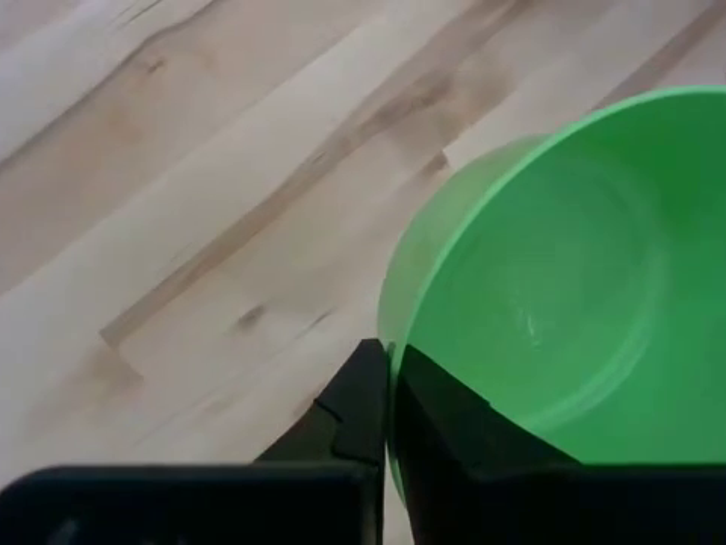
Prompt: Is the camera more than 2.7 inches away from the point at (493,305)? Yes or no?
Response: Yes

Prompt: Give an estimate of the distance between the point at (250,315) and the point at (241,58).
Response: 5.6 inches

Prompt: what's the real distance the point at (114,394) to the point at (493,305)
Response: 8.5 inches

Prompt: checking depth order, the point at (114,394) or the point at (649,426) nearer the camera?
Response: The point at (649,426)

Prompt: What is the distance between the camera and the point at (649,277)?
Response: 6.1 inches

